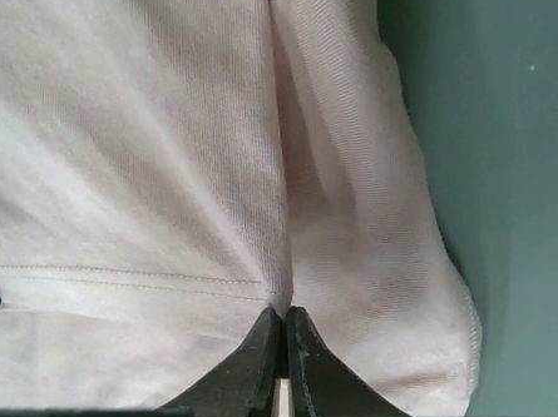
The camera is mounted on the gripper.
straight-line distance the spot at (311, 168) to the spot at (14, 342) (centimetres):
20.6
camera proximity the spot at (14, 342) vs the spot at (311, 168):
spot at (311, 168)
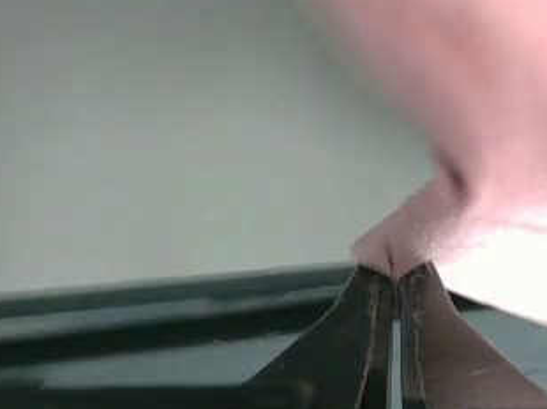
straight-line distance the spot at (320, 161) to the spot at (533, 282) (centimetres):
7.4
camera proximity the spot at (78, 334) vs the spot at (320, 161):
spot at (320, 161)
